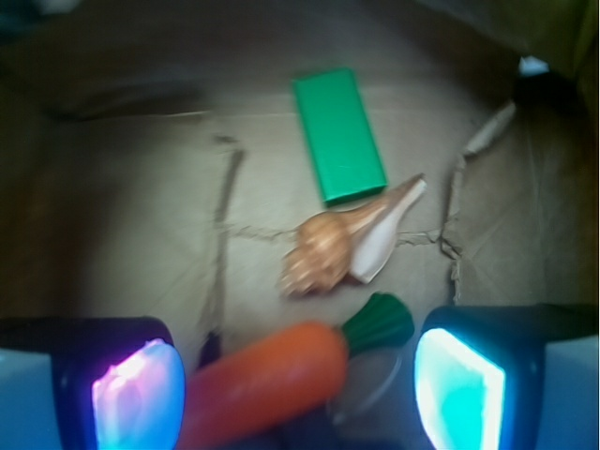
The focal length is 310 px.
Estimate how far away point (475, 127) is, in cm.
14.9
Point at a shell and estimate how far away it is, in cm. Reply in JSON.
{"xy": [328, 239], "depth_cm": 11.7}
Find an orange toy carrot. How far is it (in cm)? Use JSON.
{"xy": [272, 382], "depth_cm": 10.3}
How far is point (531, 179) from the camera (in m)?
0.143
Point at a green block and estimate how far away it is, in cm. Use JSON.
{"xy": [347, 161], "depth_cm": 13.8}
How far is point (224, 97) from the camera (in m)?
0.158
